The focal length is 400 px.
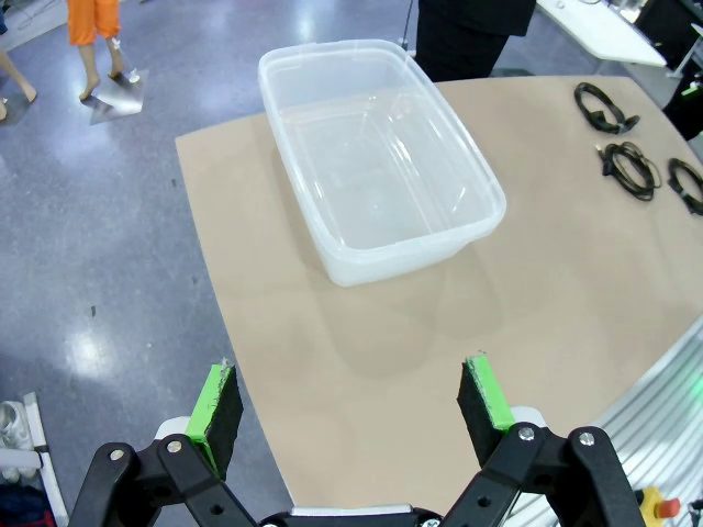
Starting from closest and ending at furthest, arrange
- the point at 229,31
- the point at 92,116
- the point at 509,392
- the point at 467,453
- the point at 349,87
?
the point at 467,453 < the point at 509,392 < the point at 349,87 < the point at 92,116 < the point at 229,31

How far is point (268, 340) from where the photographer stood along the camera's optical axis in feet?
1.399

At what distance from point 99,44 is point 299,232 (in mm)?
2605

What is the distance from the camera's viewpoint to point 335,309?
45.3 centimetres

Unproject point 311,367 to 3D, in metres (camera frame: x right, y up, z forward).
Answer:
(-0.042, -0.105, 0.420)

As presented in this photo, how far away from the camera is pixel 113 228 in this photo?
4.676 ft

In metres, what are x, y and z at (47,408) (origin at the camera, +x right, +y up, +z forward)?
(-1.101, -0.504, 1.087)

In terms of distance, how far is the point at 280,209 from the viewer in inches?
19.65

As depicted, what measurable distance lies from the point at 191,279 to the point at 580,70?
289.5 centimetres

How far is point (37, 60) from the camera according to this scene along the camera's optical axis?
72.92 inches

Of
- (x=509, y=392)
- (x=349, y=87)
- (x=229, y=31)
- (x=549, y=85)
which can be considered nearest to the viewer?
(x=509, y=392)

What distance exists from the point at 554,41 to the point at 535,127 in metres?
2.693

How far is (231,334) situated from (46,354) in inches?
50.44

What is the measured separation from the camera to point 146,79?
1820 millimetres

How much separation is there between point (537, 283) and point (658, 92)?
12.142ft

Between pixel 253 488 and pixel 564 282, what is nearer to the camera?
pixel 564 282

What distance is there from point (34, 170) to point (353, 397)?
2008 mm

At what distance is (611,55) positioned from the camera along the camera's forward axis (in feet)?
3.005

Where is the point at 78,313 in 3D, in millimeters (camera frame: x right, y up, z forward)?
(-1030, -163, 1259)

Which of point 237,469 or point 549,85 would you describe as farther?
point 237,469

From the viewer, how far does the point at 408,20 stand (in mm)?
2216

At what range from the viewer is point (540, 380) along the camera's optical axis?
1.462 feet
